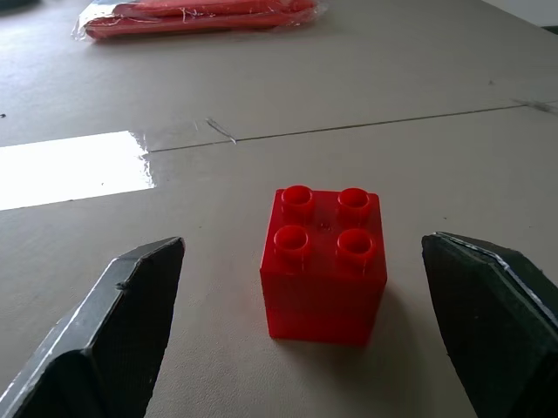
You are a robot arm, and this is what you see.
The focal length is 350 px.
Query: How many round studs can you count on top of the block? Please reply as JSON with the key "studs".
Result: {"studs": 4}
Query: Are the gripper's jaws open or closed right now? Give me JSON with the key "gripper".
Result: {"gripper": "open"}
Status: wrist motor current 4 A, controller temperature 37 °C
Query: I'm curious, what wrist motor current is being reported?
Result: 4 A
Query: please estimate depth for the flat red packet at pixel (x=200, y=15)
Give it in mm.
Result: 307
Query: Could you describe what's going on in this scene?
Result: A red toy block with four round studs on top stands on a greyish surface, between the two dark fingers of a gripper. Behind it, a seam crosses the surface, with a bright white patch at the left. At the top edge, something red in clear plastic wrapping is partly in view.
